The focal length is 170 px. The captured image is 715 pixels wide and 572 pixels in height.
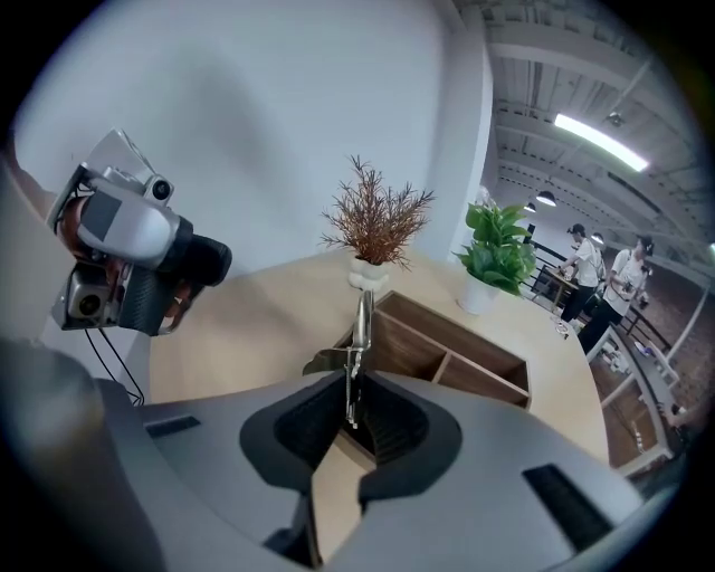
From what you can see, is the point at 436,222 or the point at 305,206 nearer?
the point at 305,206

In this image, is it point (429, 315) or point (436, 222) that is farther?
point (436, 222)

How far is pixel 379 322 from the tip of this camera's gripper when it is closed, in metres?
0.091

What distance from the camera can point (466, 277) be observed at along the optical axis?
389 mm

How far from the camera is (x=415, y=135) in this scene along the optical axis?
27.70 inches

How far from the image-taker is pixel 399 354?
0.610 feet

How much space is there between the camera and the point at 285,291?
0.410m

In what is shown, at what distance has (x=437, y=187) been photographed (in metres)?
1.023

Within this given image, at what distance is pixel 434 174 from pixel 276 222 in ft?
3.714

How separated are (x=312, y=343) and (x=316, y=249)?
16.73 inches

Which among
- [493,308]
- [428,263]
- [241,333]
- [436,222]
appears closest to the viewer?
[241,333]

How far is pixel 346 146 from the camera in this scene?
0.501m

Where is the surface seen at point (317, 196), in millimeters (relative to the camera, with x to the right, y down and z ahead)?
(-126, -314, 525)

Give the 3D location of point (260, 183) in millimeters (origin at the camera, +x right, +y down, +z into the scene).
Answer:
(-256, -285, 382)

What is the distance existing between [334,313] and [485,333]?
360 mm

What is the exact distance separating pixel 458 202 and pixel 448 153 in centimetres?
35.4

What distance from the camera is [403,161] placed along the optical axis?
2.436 ft

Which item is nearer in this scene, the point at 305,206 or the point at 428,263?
the point at 305,206

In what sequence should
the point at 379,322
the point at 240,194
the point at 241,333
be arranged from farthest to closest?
the point at 240,194, the point at 241,333, the point at 379,322

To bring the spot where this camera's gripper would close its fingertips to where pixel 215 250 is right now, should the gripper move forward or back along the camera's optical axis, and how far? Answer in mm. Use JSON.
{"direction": "back", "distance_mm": 28}

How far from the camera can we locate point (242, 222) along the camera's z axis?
0.397 m

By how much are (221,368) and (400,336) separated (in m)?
0.279

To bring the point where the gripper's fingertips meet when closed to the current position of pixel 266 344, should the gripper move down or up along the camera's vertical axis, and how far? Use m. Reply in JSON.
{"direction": "down", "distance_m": 0.047}

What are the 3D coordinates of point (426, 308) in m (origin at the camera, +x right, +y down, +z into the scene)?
(0.093, 0.027, 0.209)

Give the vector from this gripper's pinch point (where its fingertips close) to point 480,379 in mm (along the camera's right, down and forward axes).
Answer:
(131, 36, 25)

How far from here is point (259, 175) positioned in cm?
36.9

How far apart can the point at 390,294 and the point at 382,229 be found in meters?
0.173
